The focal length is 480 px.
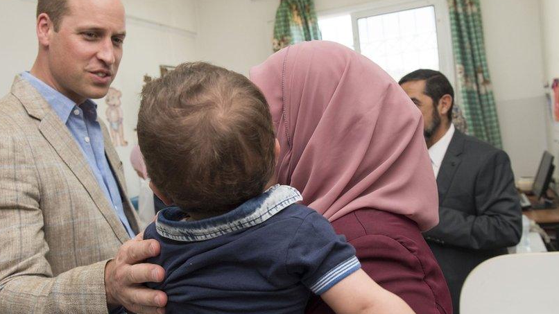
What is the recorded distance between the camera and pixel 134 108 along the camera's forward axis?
197 inches

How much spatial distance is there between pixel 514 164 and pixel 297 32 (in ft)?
9.80

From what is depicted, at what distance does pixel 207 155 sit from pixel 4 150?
65 cm

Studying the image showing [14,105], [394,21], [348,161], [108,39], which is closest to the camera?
[348,161]

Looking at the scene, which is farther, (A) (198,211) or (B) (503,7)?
(B) (503,7)

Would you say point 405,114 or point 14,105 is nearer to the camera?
point 405,114

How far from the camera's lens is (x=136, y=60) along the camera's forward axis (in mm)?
5058

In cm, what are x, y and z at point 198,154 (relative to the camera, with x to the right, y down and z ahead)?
(-12, 0, 72)

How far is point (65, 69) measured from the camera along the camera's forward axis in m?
1.40

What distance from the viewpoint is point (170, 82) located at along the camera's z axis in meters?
0.77

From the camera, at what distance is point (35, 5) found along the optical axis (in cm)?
388

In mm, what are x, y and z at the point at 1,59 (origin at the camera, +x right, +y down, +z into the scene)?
(-2011, -706, 3442)

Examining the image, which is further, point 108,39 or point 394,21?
point 394,21

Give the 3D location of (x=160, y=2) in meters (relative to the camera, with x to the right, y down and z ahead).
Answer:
(-1.40, -1.82, 5.66)

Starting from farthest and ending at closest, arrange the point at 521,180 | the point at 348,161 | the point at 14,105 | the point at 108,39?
the point at 521,180 > the point at 108,39 > the point at 14,105 > the point at 348,161

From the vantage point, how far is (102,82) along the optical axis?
1451 mm

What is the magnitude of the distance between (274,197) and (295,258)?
107 mm

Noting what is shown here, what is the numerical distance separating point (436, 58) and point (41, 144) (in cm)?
524

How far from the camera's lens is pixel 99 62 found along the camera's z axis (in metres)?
1.44

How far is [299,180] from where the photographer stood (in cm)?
91

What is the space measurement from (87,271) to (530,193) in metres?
4.81

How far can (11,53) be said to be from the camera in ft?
11.6

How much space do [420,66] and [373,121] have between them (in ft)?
17.1
